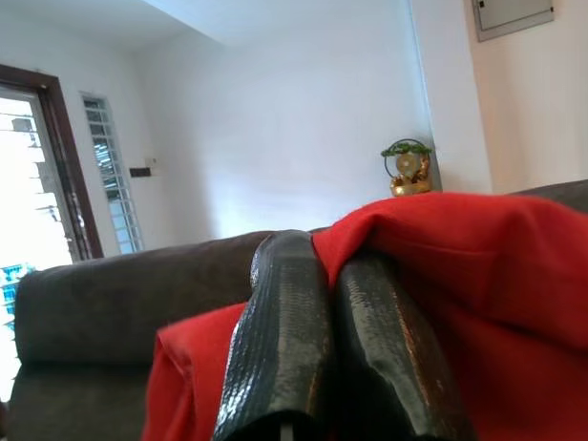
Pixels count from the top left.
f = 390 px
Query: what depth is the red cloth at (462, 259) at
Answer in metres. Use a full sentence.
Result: The red cloth at (462, 259) lies at roughly 0.075 m from the camera.
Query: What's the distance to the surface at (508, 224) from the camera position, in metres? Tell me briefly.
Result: The scene depth at the surface at (508, 224) is 0.078 m.
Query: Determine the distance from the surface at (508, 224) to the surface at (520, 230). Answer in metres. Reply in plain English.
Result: Straight-line distance, the surface at (508, 224) to the surface at (520, 230): 0.003 m.
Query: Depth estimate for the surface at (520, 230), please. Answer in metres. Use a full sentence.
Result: Along the camera's viewing axis, the surface at (520, 230) is 0.078 m out.
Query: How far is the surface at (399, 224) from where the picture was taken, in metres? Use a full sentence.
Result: The surface at (399, 224) lies at roughly 0.075 m from the camera.
